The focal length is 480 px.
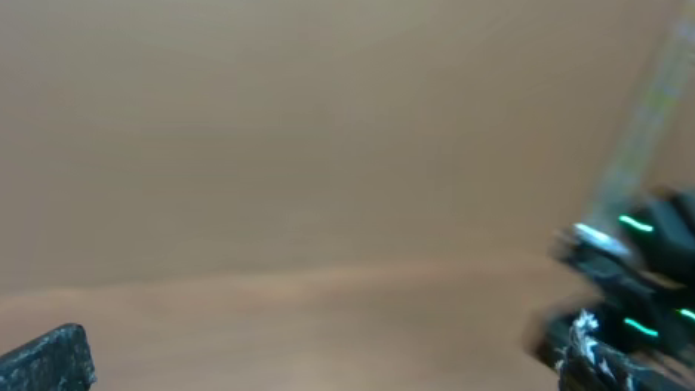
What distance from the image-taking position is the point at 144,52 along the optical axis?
0.623 meters

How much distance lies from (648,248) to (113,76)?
632 millimetres

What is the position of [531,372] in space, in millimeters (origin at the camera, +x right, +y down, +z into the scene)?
(274, 264, 730)

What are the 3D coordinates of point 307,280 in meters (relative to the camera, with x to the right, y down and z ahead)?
(-0.070, 0.148, 0.841)

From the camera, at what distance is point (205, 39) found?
0.644 meters

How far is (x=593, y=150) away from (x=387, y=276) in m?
0.522

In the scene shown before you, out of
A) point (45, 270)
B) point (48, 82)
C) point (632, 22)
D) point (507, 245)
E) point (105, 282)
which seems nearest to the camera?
point (48, 82)

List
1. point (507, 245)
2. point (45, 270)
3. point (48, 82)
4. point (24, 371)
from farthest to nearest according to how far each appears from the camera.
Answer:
point (507, 245), point (45, 270), point (48, 82), point (24, 371)

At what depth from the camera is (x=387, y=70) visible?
763mm

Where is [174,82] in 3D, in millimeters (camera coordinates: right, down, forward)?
(-240, -157, 654)

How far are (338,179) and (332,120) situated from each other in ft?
0.354

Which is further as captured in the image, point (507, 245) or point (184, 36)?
point (507, 245)

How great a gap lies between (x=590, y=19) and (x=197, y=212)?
0.757 metres

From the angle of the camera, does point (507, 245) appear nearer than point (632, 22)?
No

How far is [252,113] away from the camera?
715 millimetres

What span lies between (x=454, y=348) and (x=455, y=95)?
41.7 cm

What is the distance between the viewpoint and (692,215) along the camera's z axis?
1.279 ft

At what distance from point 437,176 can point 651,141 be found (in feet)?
1.717

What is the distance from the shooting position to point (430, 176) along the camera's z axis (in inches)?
35.09

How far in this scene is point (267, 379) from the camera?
635 millimetres

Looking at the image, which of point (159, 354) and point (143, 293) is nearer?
point (159, 354)

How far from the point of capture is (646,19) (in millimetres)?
904

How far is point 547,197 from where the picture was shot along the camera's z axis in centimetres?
103.5
